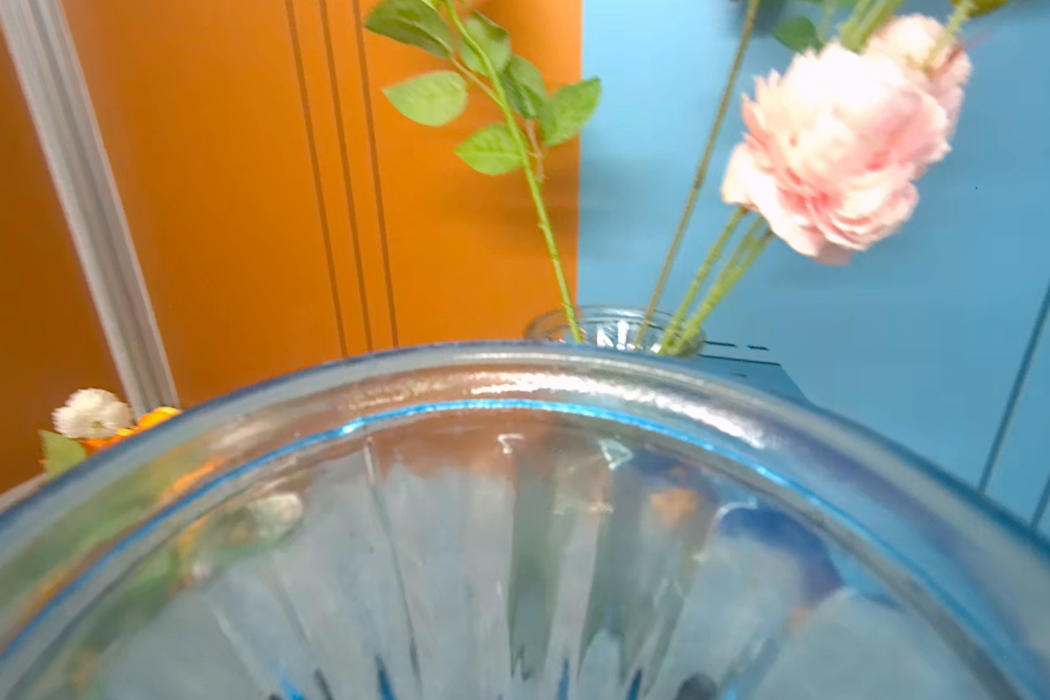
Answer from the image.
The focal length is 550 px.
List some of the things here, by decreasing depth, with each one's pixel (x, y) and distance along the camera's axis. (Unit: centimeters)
- white artificial flower: [88, 413]; 59.7 cm
- pink artificial flower: [913, 41]; 24.8 cm
- pink artificial flower: [833, 150]; 19.7 cm
- white artificial flower: [275, 514]; 7.8 cm

